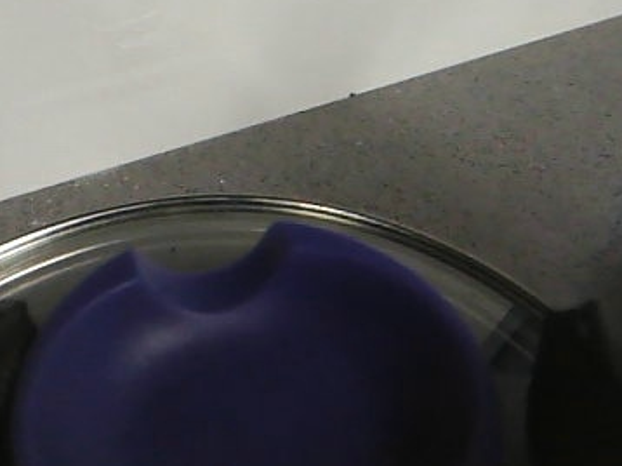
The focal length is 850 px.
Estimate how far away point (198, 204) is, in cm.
21.2
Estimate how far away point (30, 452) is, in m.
0.095
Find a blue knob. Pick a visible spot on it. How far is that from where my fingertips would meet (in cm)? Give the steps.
Where the fingertips would meet: pixel (289, 365), depth: about 11.6 cm
Blue knob: pixel (259, 419), depth: about 10.4 cm
Forward = object depth - fingertip depth = 10.4 - 11.6 = -1.2 cm
Right of the fingertips: about -0.4 cm
Down from the fingertips: about 0.3 cm
Total distance = sqrt(forward^2 + right^2 + down^2) = sqrt((-1.2)^2 + (-0.4)^2 + 0.3^2) = 1.3 cm
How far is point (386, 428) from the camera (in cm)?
10.3
